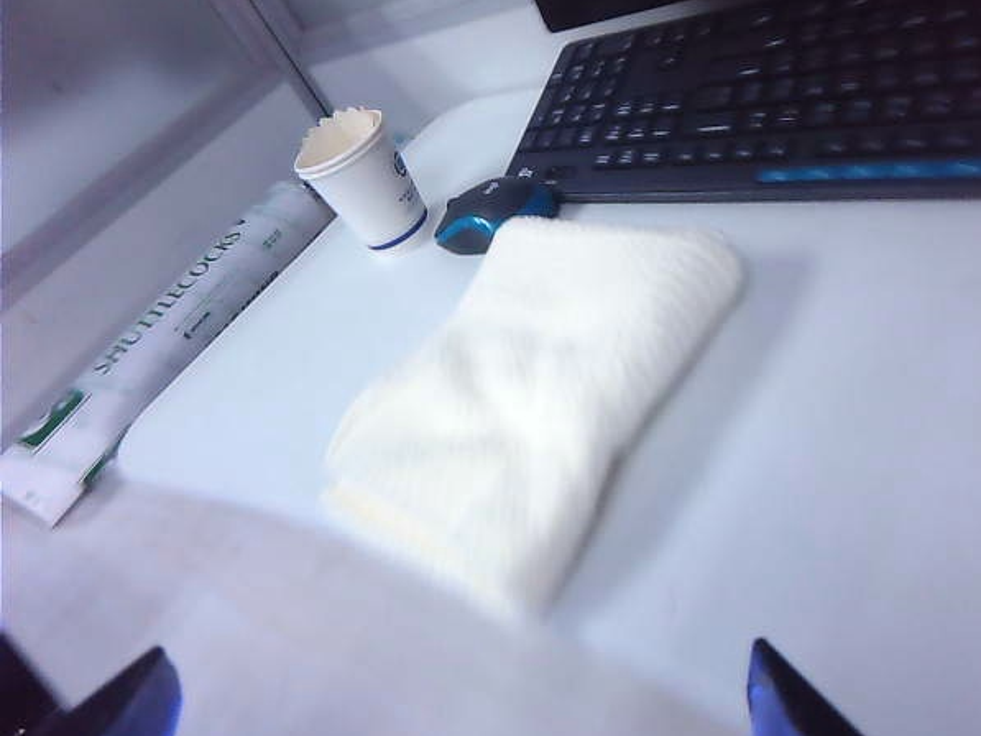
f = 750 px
From the tips of the fingers, how far forward along the approach axis is the cloth at (472, 457)?
Options: 109 millimeters | 197 millimeters
197 millimeters
